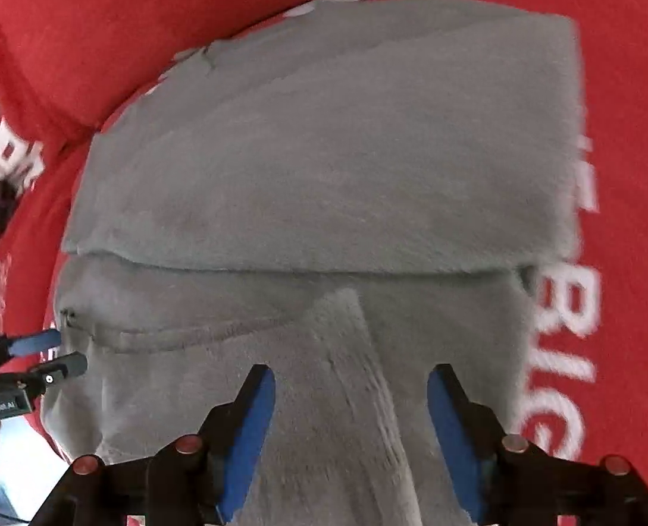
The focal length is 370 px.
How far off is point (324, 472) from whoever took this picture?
14 centimetres
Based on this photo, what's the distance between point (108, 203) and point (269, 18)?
23 centimetres
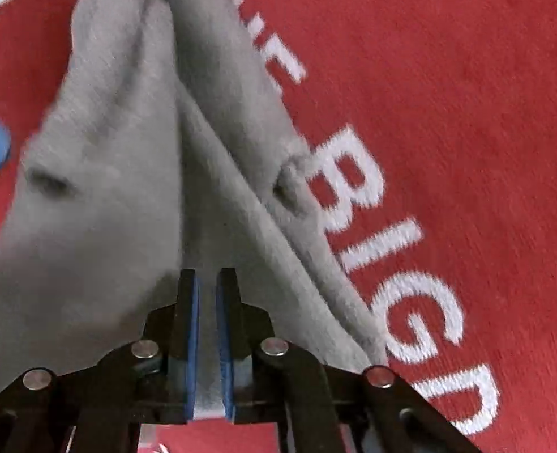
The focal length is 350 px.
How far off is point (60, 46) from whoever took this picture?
24 centimetres
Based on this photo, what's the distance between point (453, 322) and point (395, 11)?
12 centimetres
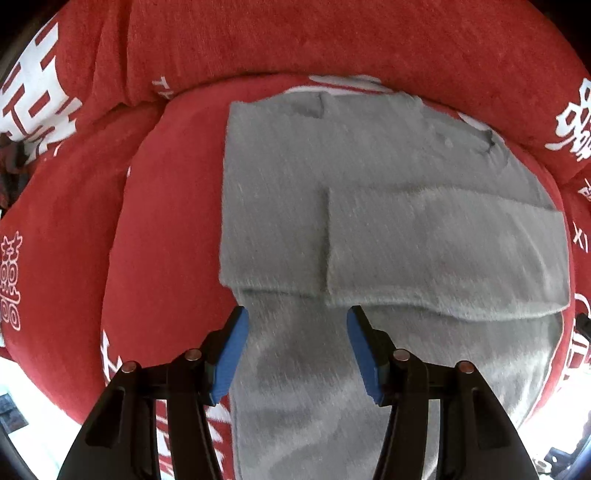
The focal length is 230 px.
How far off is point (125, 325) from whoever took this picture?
16 centimetres
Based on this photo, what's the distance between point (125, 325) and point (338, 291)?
20 centimetres
